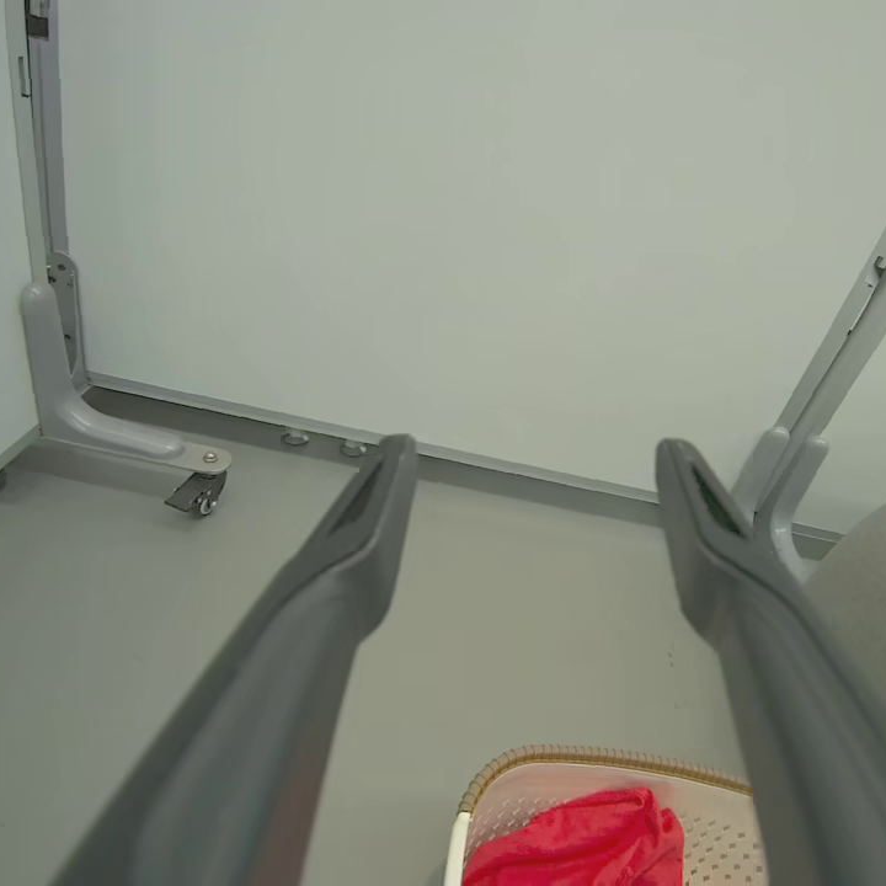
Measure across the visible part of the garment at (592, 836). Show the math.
Actual size ≈ 13.7 cm
Endpoints: (500, 836), (683, 836)
Apparent size = 683 − 500 = 183 px
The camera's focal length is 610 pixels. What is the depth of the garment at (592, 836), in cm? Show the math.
Distance from the camera = focal length × actual size ÷ apparent size = 610 × 13.7 ÷ 183 = 45.7 cm
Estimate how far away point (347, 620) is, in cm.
8.0
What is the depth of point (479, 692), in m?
0.655
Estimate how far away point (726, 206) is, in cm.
71.2
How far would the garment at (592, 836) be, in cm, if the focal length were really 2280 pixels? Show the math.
Distance from the camera = focal length × actual size ÷ apparent size = 2280 × 13.7 ÷ 183 = 170.7 cm
